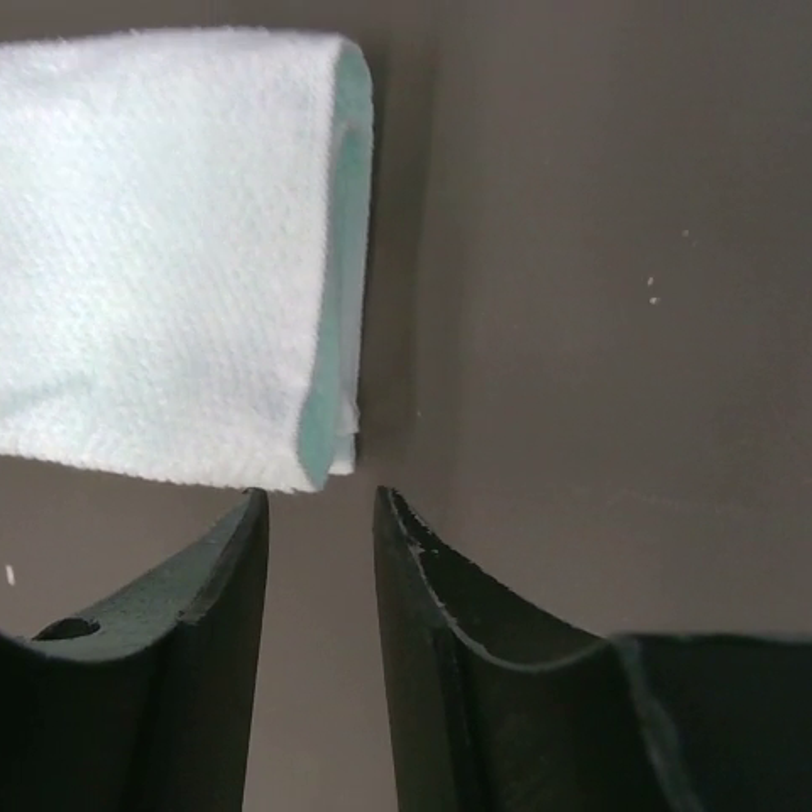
Depth reading at the towel seen at (x=78, y=252)? Measure in cm.
Answer: The towel seen at (x=78, y=252) lies at roughly 20.7 centimeters from the camera.
left/right distance from the fingertips to the towel seen at (x=78, y=252)
Measure in cm.
Answer: The sideways correction needed to align the end effector with the towel seen at (x=78, y=252) is 7.7 centimeters left.
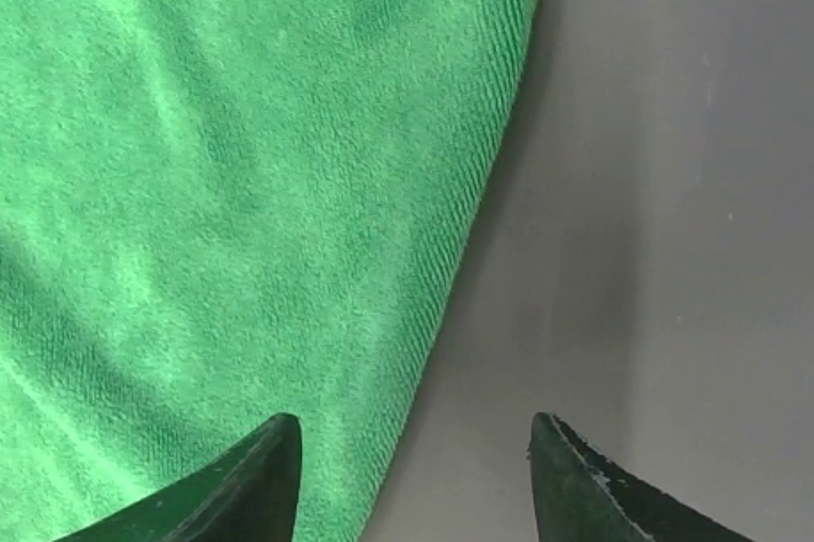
Depth reading at the green towel seen at (x=180, y=144)? Measure in cm.
Answer: The green towel seen at (x=180, y=144) lies at roughly 17.5 centimeters from the camera.
left/right distance from the fingertips to the green towel seen at (x=180, y=144)
Measure in cm.
Answer: The sideways correction needed to align the end effector with the green towel seen at (x=180, y=144) is 6.0 centimeters left.
